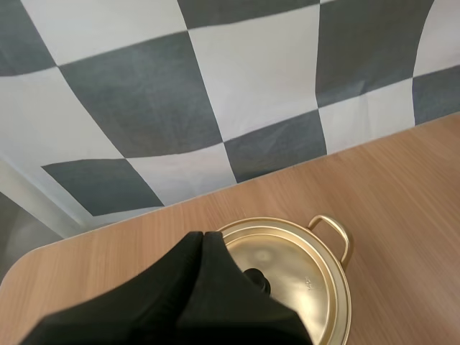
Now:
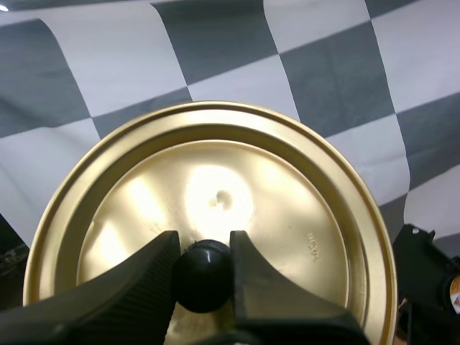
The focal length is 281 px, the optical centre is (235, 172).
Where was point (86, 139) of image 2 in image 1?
out of view
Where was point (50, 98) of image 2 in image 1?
out of view
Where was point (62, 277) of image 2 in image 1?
out of view
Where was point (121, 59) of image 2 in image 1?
out of view
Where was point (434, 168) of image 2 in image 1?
out of view
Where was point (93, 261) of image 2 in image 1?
out of view
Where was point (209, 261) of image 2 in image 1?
moved
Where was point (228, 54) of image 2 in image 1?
out of view
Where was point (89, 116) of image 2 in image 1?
out of view
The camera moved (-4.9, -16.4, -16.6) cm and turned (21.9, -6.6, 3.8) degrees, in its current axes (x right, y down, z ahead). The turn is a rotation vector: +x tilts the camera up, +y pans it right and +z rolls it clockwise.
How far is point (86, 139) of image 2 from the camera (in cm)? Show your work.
Match in image 1: out of view, so can't triangulate
Estimated depth ≈ 44.7 cm
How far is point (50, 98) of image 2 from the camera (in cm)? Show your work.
Match in image 1: out of view, so can't triangulate
Estimated depth ≈ 42.6 cm
